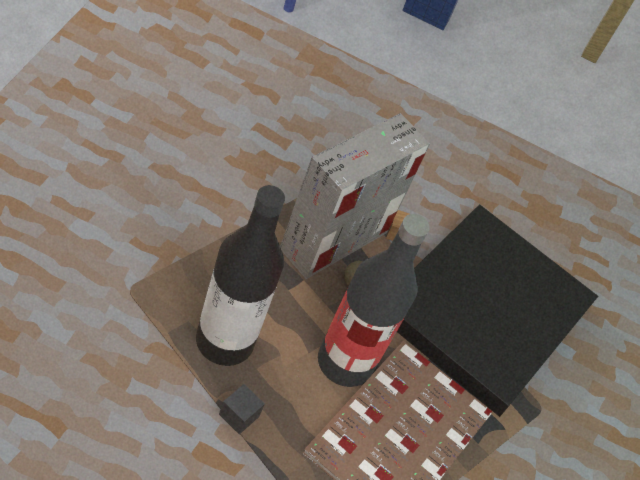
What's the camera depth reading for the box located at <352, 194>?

1.30 meters

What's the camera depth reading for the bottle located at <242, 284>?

1.17 meters

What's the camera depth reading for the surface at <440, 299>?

1.41 meters

